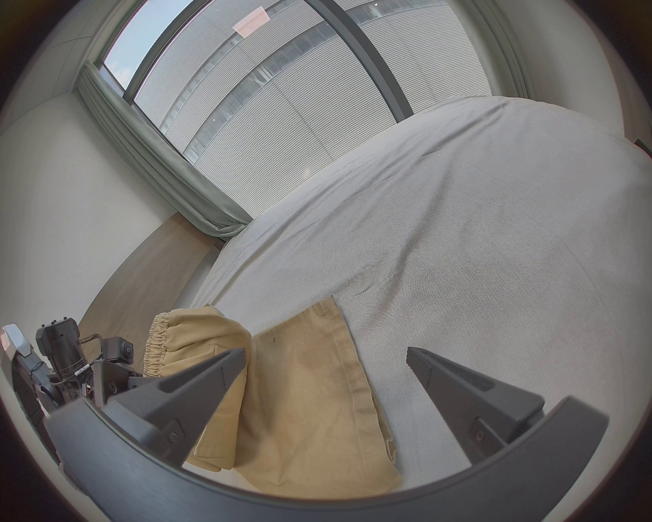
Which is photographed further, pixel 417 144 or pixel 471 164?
pixel 417 144

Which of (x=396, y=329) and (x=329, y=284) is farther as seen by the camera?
(x=329, y=284)

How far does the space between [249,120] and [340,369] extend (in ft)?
4.504

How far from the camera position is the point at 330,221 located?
1.473ft

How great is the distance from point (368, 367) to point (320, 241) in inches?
11.68

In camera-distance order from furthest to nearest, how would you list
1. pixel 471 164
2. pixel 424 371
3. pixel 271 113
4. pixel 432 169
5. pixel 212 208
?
pixel 212 208 → pixel 271 113 → pixel 432 169 → pixel 471 164 → pixel 424 371

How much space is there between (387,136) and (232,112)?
998 mm

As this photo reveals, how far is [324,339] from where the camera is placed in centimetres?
22.7

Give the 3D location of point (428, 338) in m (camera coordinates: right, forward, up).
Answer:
(0.104, 0.153, -0.078)

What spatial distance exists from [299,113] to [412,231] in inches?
45.25

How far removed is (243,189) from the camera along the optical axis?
120.5 centimetres

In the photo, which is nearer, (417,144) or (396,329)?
(396,329)

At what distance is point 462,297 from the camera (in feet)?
0.509

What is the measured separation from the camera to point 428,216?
25.4 cm

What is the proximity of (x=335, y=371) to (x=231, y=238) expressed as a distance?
1.337 m

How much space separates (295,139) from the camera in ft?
3.337

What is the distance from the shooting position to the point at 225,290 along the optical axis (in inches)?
24.30

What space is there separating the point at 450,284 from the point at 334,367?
0.549ft

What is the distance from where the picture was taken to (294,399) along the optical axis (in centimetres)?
19.5

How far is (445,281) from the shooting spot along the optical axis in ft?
0.584

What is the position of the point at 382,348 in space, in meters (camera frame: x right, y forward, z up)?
(0.064, 0.178, -0.096)

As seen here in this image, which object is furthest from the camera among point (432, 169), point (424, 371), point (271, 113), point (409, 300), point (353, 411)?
point (271, 113)

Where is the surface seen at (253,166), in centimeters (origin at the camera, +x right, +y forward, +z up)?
(-51.1, 110.5, 67.8)
